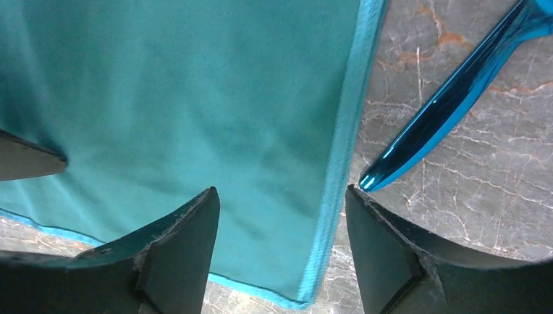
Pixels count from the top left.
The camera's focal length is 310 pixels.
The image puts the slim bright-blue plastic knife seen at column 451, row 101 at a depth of 14.0 cm.
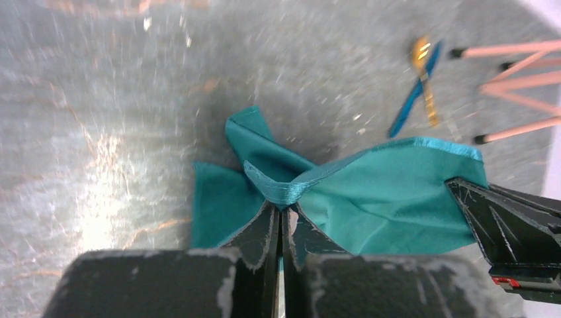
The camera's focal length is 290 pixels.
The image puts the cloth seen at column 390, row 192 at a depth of 26.7 cm.
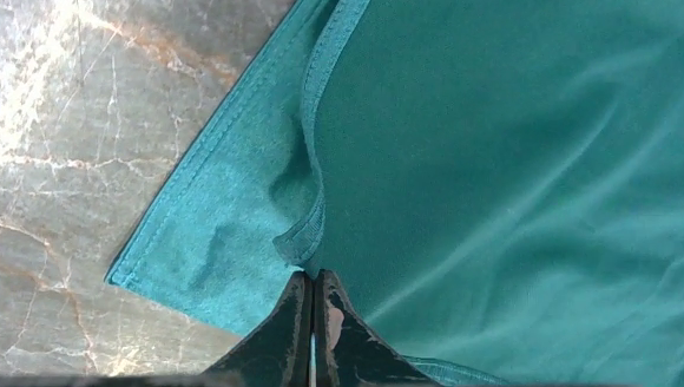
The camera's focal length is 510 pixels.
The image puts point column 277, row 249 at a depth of 19.4 cm.
